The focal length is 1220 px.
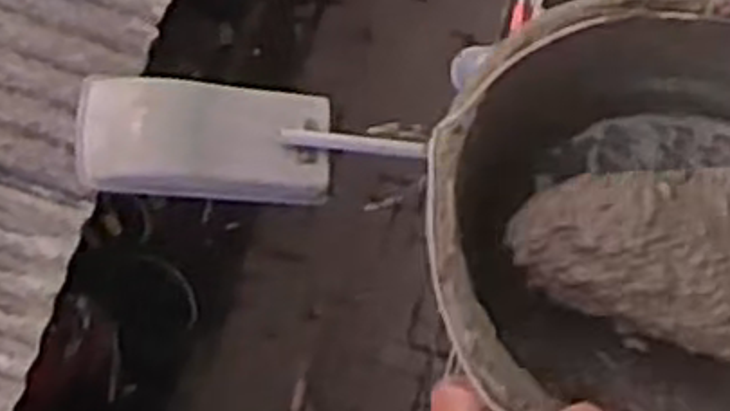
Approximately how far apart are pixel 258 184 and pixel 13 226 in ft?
3.251

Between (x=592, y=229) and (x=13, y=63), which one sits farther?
(x=13, y=63)

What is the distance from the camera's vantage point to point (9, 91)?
2363 mm

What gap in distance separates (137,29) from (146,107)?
39.14 inches

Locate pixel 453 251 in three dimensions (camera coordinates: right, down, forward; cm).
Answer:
(3.9, 2.0, 53.2)

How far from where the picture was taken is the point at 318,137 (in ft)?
5.110

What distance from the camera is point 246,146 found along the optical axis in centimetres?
153.6

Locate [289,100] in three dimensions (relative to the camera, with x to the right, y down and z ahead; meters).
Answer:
(-0.092, -0.132, 1.544)

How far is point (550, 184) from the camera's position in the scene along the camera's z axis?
58.5 cm

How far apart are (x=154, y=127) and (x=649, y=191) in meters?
1.004

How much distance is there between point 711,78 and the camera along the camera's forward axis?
0.630 m

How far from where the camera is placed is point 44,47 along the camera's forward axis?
2.417 meters

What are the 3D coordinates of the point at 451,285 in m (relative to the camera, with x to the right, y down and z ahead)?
(0.037, 0.034, 0.522)

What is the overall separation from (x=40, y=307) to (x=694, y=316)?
1.941 meters

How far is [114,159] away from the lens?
149.7 cm

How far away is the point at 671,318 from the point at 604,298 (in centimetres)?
3.2

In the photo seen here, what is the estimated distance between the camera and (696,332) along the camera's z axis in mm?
555

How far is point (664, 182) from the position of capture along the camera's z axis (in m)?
0.560

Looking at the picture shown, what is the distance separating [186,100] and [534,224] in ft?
3.178
